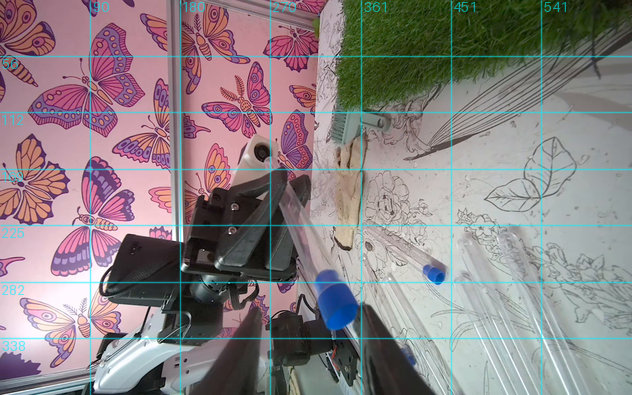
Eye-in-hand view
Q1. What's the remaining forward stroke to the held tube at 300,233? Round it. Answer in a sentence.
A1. Looking down the gripper's axis, the fingertips are behind the held tube at 300,233 by 0.04 m.

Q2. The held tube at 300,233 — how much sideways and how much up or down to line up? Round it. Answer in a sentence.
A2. The end effector points straight at the held tube at 300,233 after shifting 0.01 m left and 0.01 m up.

